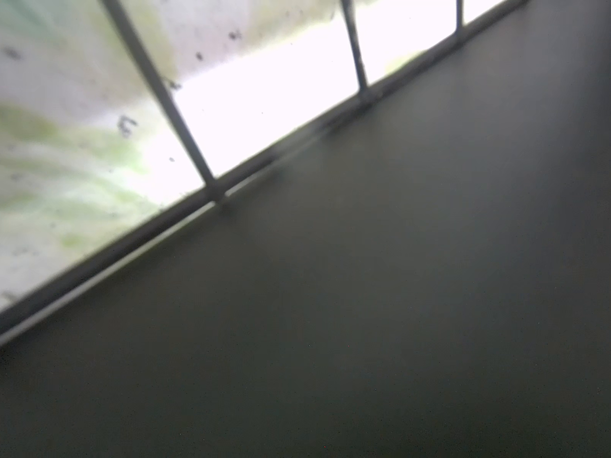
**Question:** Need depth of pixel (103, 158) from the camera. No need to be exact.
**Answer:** 2 in.

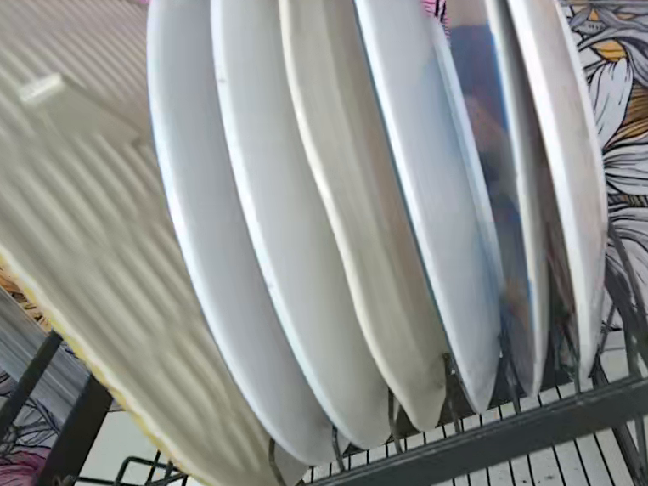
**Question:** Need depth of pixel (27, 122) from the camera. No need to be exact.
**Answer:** 8 in.

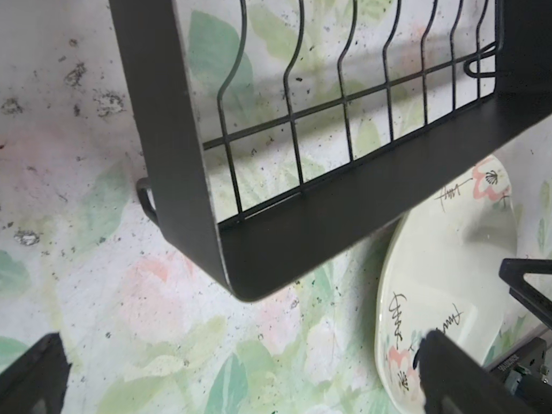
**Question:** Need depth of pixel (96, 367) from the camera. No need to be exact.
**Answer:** 6 in.

